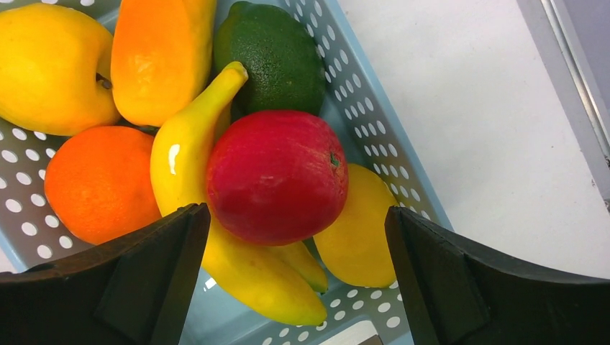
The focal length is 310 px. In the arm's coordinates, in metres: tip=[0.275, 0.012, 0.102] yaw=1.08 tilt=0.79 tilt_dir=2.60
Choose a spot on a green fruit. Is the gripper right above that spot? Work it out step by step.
Green fruit: at (263, 39)
Going straight down, the gripper lands at: (296, 209)
Offset right in the picture ≈ -0.017 m
Offset up in the picture ≈ 0.092 m
Picture right, in the arm's axes = (cos(yaw), sin(yaw)) = (cos(1.08), sin(1.08)) = (0.471, 0.882)
Picture up, in the arm's axes = (-sin(yaw), cos(yaw)) = (-0.882, 0.471)
Move = offset right × picture right + offset up × picture up = -0.017 × (0.471, 0.882) + 0.092 × (-0.882, 0.471) = (-0.089, 0.028) m
Goal = tip + move = (0.275, 0.012) + (-0.089, 0.028) = (0.186, 0.040) m
Distance to move = √((-0.089)² + 0.028²) = 0.093 m
Lined up (within 0.02 m)? 0.093 ≥ 0.02, so no
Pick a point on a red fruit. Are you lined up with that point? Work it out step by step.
Red fruit: at (276, 176)
Going straight down, the gripper lands at: (296, 209)
Offset right in the picture ≈ -0.010 m
Offset up in the picture ≈ 0.016 m
Picture right, in the arm's axes = (cos(yaw), sin(yaw)) = (cos(1.08), sin(1.08)) = (0.471, 0.882)
Picture up, in the arm's axes = (-sin(yaw), cos(yaw)) = (-0.882, 0.471)
Move = offset right × picture right + offset up × picture up = -0.010 × (0.471, 0.882) + 0.016 × (-0.882, 0.471) = (-0.019, -0.001) m
Goal = tip + move = (0.275, 0.012) + (-0.019, -0.001) = (0.256, 0.011) m
Distance to move = √((-0.019)² + (-0.001)²) = 0.019 m
Lined up (within 0.02 m)? 0.019 < 0.02, so yes
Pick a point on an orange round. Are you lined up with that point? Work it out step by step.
Orange round: at (98, 188)
Going straight down, the gripper lands at: (296, 209)
Offset right in the picture ≈ -0.107 m
Offset up in the picture ≈ 0.007 m
Picture right, in the arm's axes = (cos(yaw), sin(yaw)) = (cos(1.08), sin(1.08)) = (0.471, 0.882)
Picture up, in the arm's axes = (-sin(yaw), cos(yaw)) = (-0.882, 0.471)
Move = offset right × picture right + offset up × picture up = -0.107 × (0.471, 0.882) + 0.007 × (-0.882, 0.471) = (-0.057, -0.091) m
Goal = tip + move = (0.275, 0.012) + (-0.057, -0.091) = (0.218, -0.079) m
Distance to move = √((-0.057)² + (-0.091)²) = 0.107 m
Lined up (within 0.02 m)? 0.107 ≥ 0.02, so no
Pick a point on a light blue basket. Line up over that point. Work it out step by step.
Light blue basket: at (37, 241)
Going straight down, the gripper lands at: (296, 209)
Offset right in the picture ≈ -0.143 m
Offset up in the picture ≈ -0.022 m
Picture right, in the arm's axes = (cos(yaw), sin(yaw)) = (cos(1.08), sin(1.08)) = (0.471, 0.882)
Picture up, in the arm's axes = (-sin(yaw), cos(yaw)) = (-0.882, 0.471)
Move = offset right × picture right + offset up × picture up = -0.143 × (0.471, 0.882) + (-0.022) × (-0.882, 0.471) = (-0.048, -0.136) m
Goal = tip + move = (0.275, 0.012) + (-0.048, -0.136) = (0.227, -0.124) m
Distance to move = √((-0.048)² + (-0.136)²) = 0.144 m
Lined up already (within 0.02 m)? 0.144 ≥ 0.02, so no
